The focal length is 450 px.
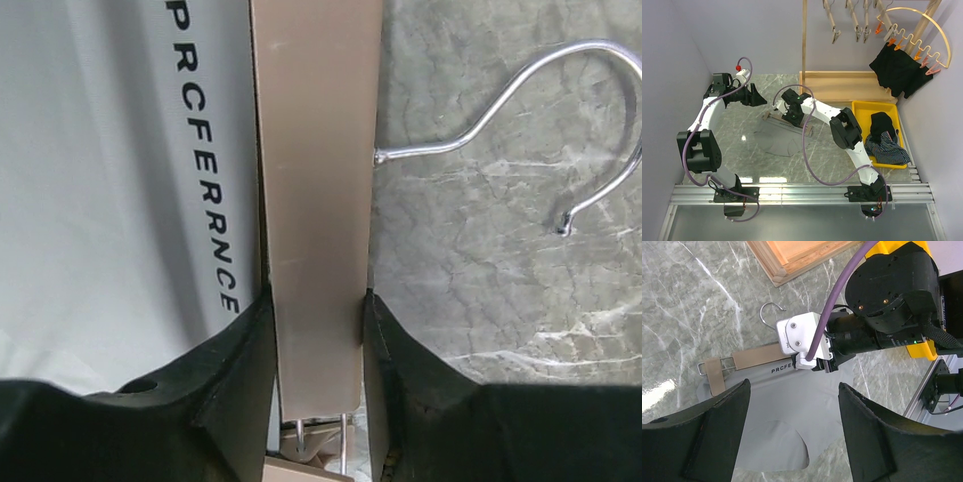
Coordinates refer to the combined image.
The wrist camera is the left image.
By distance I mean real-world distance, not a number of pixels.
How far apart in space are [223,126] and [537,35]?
0.08 metres

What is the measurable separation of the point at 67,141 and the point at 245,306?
67 mm

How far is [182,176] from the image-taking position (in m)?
0.12

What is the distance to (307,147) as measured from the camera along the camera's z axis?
0.356 feet

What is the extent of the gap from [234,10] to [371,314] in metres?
0.08

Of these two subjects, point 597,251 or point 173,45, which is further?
point 597,251

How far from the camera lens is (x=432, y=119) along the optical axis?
0.399 ft

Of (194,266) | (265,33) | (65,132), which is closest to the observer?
(265,33)

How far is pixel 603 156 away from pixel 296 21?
0.10 m

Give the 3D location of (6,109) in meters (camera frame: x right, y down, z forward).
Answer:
(-0.080, -0.033, 0.116)

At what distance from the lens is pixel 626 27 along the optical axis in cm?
11.1

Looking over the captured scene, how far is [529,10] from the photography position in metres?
0.11

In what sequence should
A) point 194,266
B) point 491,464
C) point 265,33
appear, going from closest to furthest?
point 491,464 < point 265,33 < point 194,266

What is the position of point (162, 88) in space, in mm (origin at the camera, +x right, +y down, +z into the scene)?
(-40, -38, 114)

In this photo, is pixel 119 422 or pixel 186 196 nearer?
pixel 119 422

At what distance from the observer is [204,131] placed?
11.7 centimetres

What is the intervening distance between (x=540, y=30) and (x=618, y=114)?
3.5cm

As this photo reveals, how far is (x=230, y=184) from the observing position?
0.12 m

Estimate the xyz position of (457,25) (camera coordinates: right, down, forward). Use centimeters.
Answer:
(3.4, -5.3, 11.0)

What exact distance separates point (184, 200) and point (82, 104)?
3.4 cm

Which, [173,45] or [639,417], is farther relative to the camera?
[173,45]

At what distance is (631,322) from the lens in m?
0.16

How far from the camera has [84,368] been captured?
163 millimetres
